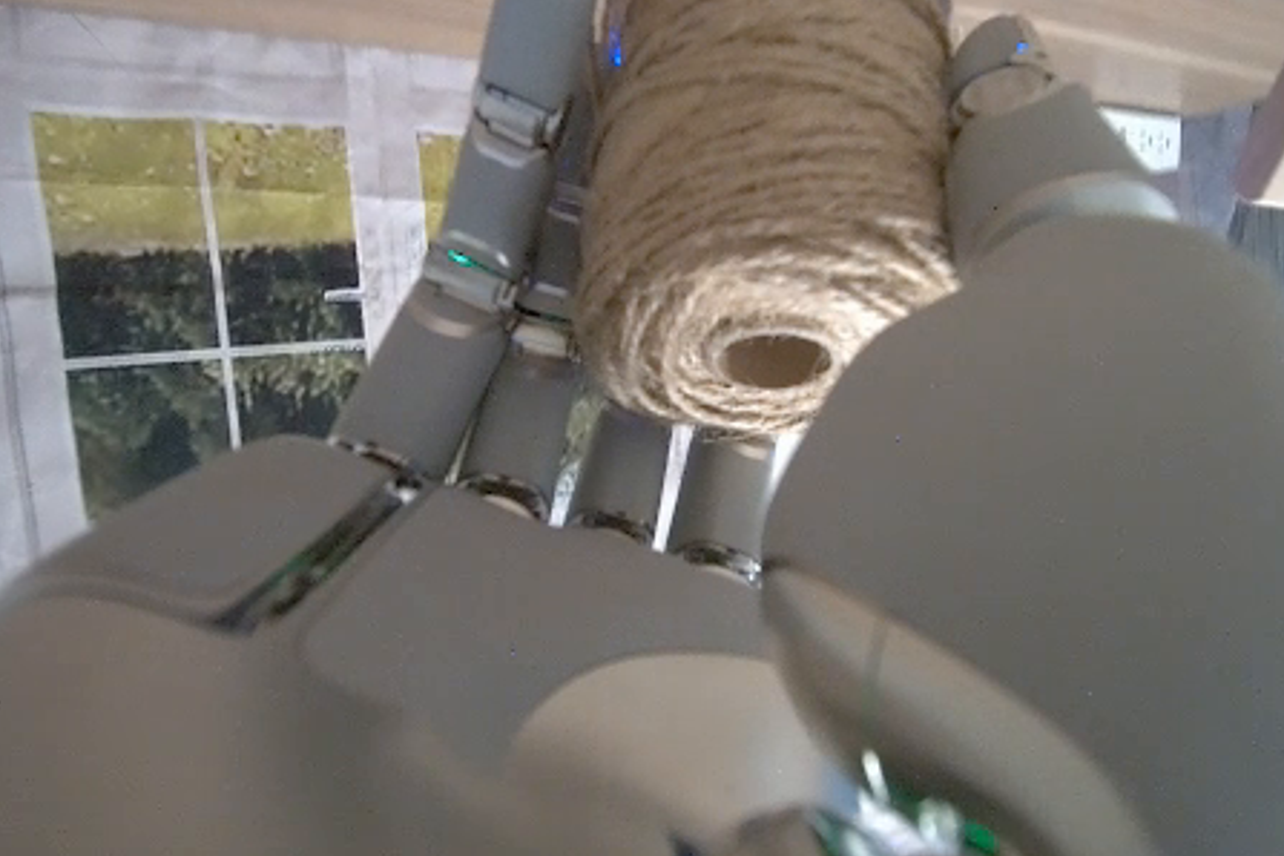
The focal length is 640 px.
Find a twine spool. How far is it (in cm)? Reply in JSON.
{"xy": [765, 248], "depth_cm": 8.2}
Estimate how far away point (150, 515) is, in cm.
6.2
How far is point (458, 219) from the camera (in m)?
0.103
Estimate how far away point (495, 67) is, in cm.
9.7
